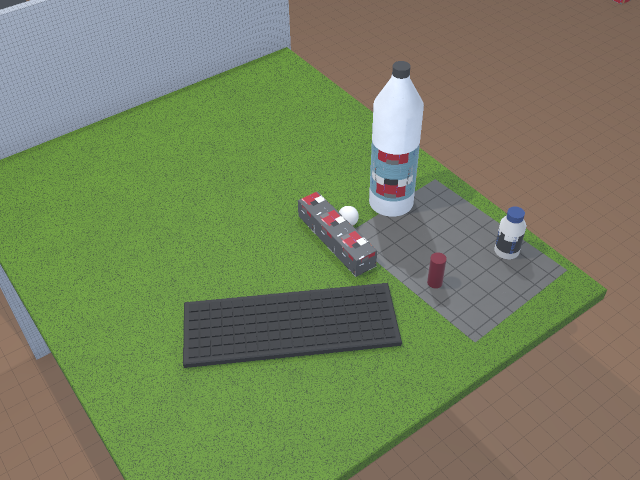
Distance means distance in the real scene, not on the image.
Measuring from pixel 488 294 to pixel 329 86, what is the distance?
69.9 cm

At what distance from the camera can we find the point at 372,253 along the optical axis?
1.311m

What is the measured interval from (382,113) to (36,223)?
2.312ft

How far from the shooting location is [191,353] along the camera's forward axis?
119.6 centimetres

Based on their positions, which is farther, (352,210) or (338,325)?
(352,210)

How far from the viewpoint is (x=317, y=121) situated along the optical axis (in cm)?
165.1

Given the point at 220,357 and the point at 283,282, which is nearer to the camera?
the point at 220,357

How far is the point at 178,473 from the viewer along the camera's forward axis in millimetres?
1070

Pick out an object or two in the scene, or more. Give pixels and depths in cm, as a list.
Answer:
- bottle (511, 233): 130.5 cm
- cylinder (436, 270): 127.2 cm

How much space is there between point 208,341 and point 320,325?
0.613 ft

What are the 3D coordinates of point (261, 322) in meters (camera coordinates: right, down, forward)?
(-0.098, 0.139, 1.240)

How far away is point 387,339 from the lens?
3.982 ft

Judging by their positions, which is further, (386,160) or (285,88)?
(285,88)

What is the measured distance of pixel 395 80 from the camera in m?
1.249

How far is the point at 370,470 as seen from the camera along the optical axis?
175.4 cm

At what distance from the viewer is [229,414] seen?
113.6 cm

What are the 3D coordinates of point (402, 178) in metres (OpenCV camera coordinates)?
(0.153, -0.114, 1.367)

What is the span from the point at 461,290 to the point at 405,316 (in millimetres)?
118
